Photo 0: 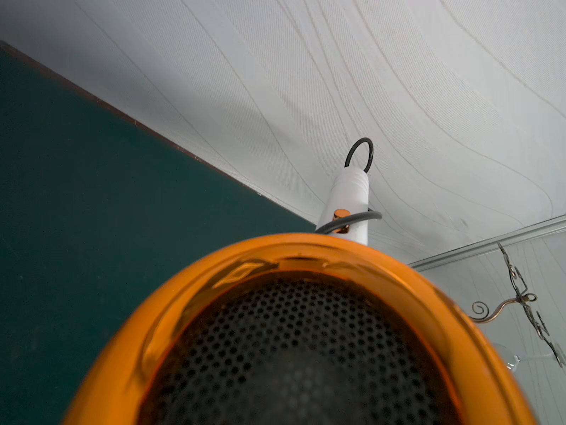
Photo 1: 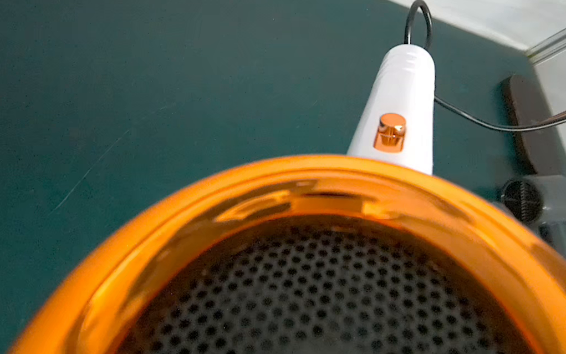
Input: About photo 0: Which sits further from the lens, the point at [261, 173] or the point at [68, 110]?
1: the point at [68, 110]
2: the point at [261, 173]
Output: 2
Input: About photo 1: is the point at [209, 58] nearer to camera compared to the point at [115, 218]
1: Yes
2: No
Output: 2
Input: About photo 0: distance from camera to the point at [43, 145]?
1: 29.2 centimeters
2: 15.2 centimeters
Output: 1
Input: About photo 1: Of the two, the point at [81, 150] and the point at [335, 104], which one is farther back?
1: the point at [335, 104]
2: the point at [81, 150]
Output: 1
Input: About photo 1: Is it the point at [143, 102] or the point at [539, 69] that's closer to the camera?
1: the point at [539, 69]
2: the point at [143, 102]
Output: 2
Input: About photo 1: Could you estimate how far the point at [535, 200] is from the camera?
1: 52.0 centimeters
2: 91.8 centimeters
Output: 1
